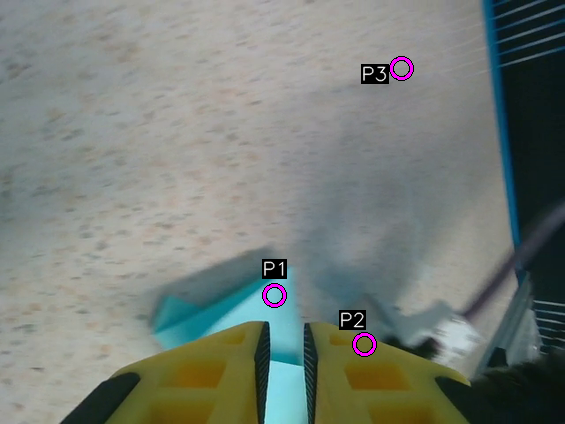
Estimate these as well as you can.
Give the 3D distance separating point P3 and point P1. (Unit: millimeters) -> The distance is about 245 mm.
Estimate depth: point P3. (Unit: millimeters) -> The depth is 316 mm.
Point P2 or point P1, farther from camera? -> Point P1 is more distant.
